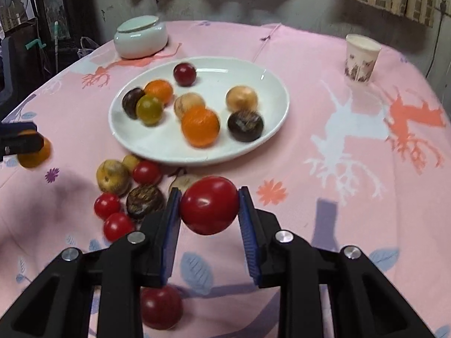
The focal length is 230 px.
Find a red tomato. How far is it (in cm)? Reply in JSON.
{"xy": [209, 205], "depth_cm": 10.6}
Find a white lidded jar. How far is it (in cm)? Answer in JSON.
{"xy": [140, 37], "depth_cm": 48.1}
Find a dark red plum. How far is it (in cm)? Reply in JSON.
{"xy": [161, 307], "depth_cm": 12.8}
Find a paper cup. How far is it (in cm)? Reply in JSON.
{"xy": [361, 58], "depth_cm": 32.4}
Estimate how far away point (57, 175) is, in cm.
26.7
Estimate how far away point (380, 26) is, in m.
0.728
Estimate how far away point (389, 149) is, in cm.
24.1
